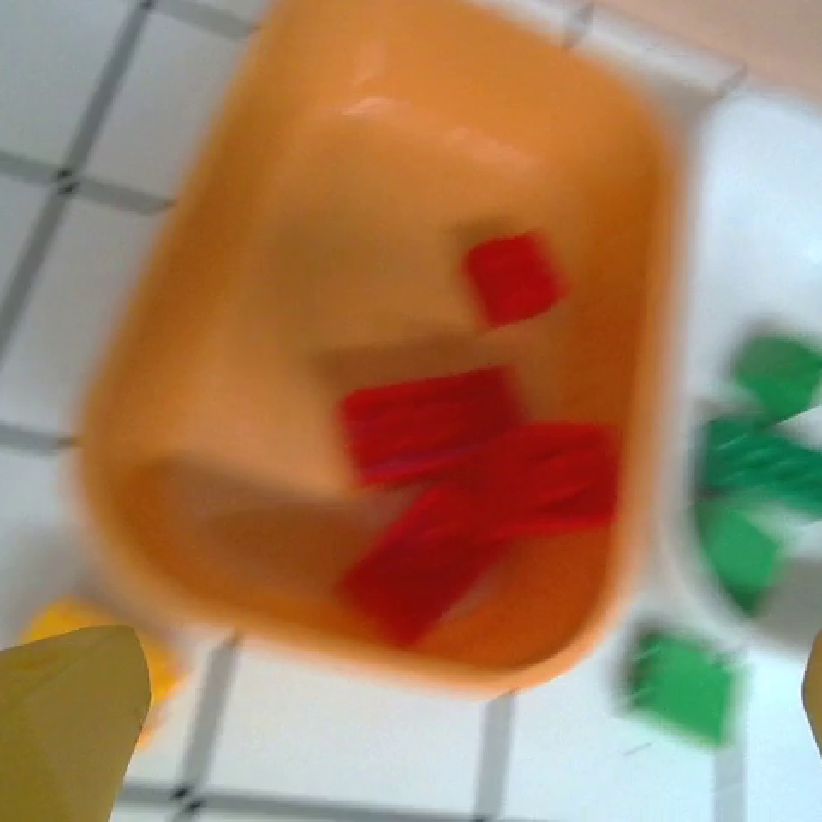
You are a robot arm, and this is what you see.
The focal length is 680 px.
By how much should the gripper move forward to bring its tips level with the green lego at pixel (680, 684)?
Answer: approximately 11.4 centimeters
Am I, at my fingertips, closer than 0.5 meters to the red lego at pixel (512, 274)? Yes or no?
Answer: yes
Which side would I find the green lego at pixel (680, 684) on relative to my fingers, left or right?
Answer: right
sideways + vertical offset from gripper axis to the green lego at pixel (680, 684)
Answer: right by 7.9 centimeters and down by 13.2 centimeters
